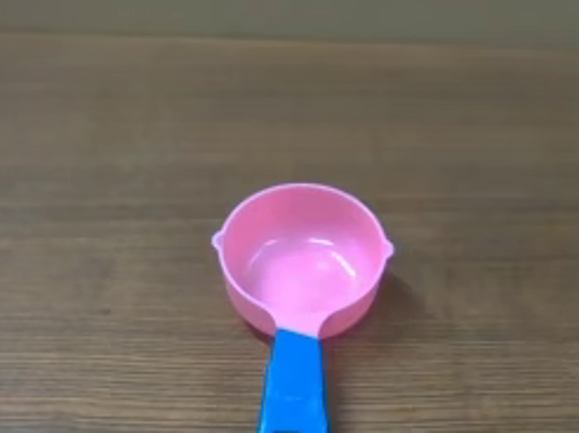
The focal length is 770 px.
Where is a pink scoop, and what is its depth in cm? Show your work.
Position in the image: (302, 243)
Edges: (243, 201), (360, 317)
Span in pixels = √((360 - 243)² + (317 - 201)²) = 165 px
True span ≈ 7.6 cm
Distance = focal length × true span / span in pixels = 770 × 7.6 / 165 = 35.5 cm
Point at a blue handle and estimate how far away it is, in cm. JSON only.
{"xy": [293, 420], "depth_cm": 27.4}
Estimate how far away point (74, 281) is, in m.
0.359
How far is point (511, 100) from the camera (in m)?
0.548
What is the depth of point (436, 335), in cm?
34.2
